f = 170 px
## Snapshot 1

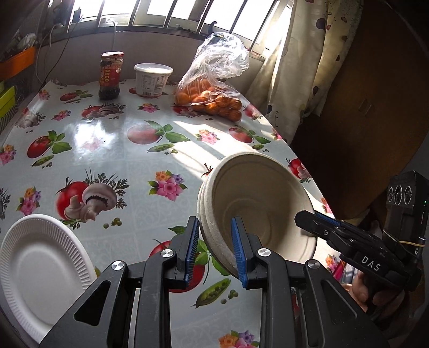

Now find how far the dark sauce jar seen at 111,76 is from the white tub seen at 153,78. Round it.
Straight line: 0.12 m.
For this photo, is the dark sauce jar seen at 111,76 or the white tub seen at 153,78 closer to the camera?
The dark sauce jar is closer.
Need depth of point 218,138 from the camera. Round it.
Looks like 0.38 m.
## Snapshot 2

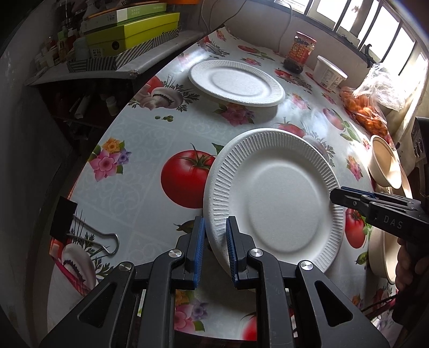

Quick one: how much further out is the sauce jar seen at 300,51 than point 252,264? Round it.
I'd say 0.23 m.
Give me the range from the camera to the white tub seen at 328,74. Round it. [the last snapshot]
Close to 0.33 m.
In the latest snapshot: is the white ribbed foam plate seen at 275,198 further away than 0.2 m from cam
no
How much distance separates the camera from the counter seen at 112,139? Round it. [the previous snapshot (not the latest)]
Maybe 0.27 m.
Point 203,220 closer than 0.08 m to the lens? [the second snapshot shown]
no
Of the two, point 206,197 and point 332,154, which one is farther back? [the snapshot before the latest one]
Point 332,154, I'd say.
